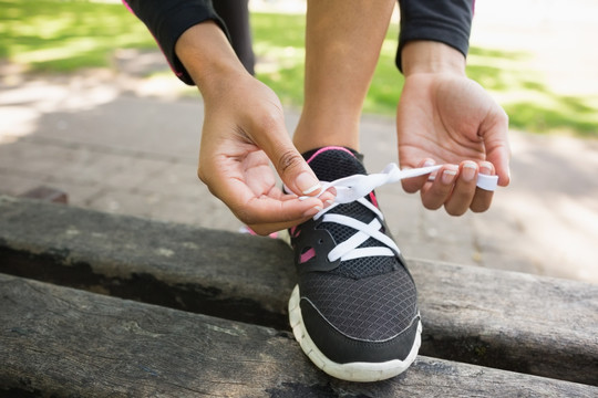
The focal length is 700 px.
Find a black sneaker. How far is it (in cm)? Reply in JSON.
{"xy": [351, 284], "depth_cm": 52.5}
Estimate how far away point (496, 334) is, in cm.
54.1
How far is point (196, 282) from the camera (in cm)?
58.5
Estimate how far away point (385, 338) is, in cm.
48.7
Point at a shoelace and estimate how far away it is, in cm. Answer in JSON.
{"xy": [373, 228], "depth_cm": 56.3}
